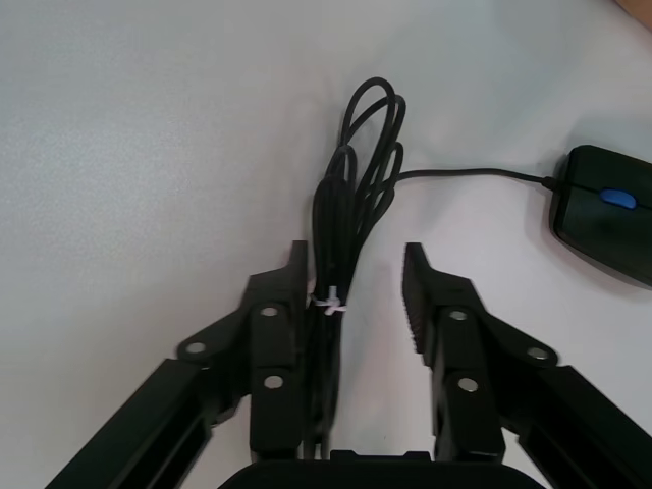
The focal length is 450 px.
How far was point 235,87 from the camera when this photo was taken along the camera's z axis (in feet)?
0.61

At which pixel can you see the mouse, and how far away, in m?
(639,218), 0.215 m

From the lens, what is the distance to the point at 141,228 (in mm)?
173

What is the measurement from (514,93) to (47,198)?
0.703ft

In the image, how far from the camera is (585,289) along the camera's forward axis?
0.23 m

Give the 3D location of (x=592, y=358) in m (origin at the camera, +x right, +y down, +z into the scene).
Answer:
(0.139, 0.059, 0.228)

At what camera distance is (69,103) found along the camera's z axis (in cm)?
16.9

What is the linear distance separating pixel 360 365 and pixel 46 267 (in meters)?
0.13

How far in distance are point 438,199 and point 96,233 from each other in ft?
0.48

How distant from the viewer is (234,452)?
0.18 metres

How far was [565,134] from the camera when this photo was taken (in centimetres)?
22.9

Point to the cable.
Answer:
[345, 199]

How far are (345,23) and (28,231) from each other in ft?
0.51

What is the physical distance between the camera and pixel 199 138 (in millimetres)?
180

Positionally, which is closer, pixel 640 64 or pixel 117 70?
pixel 117 70

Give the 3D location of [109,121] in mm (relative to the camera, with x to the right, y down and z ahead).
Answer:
(-83, -47, 172)

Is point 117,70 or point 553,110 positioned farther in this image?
point 553,110

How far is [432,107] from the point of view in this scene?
20.8 centimetres
